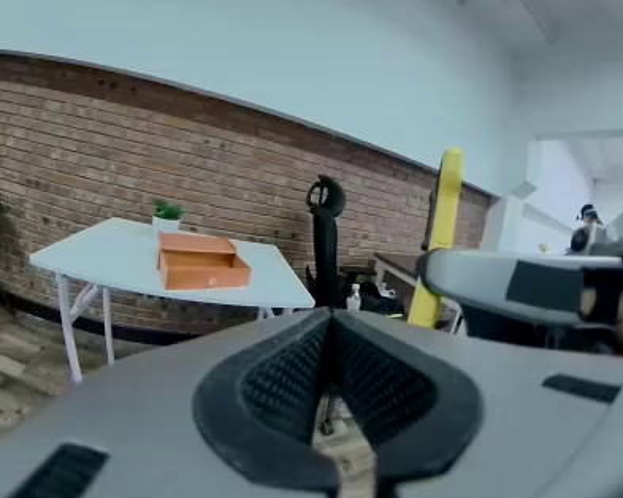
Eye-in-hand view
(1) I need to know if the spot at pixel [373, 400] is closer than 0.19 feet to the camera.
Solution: no
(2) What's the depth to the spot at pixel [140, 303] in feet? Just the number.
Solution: 4.2
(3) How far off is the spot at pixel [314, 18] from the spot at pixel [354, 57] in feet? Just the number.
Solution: 1.1
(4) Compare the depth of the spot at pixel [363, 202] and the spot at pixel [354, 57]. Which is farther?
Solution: spot at pixel [363, 202]
